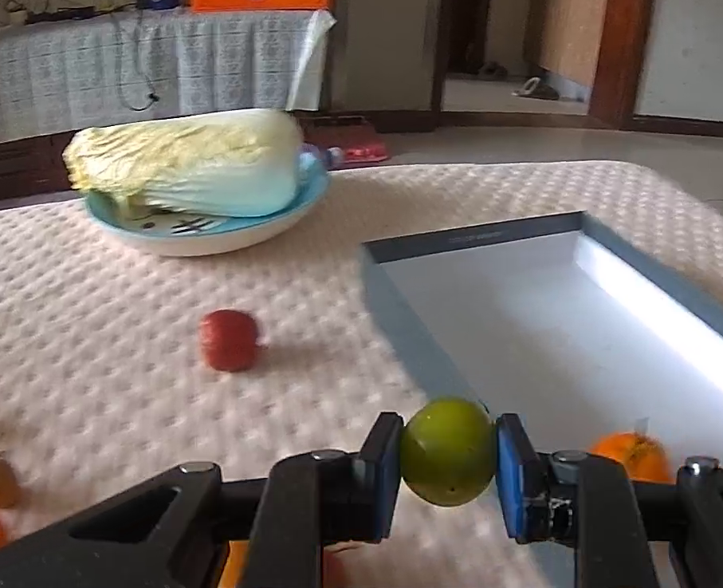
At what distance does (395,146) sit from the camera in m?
2.171

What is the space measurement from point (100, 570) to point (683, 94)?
3.123 m

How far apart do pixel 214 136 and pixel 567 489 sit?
39.8cm

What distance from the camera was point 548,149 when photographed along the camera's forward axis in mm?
2299

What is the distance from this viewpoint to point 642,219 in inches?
20.08

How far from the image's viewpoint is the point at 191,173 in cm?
43.1

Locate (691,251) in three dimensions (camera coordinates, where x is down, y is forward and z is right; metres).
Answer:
(-0.037, 0.457, 0.283)

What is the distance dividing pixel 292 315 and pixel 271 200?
119 millimetres

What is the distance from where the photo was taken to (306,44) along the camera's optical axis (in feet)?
5.339

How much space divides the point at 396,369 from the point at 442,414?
0.620ft

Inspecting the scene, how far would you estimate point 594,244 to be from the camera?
1.314 ft

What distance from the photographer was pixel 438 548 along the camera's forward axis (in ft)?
0.743

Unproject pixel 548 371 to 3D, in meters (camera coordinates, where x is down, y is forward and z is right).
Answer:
(0.043, 0.319, 0.103)

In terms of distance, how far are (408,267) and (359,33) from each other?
190.0cm

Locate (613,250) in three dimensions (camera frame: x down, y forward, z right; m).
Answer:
(-0.030, 0.382, 0.172)

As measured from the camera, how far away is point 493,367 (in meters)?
0.320

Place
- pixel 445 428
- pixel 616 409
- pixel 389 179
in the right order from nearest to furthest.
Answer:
pixel 445 428 < pixel 616 409 < pixel 389 179

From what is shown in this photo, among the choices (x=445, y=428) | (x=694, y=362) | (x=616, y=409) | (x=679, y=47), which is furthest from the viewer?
(x=679, y=47)

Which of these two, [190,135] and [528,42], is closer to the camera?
[190,135]

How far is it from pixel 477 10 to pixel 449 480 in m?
3.629

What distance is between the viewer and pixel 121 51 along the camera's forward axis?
1.517 meters

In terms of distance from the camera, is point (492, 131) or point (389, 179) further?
point (492, 131)

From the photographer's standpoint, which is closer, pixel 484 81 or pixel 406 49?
pixel 406 49
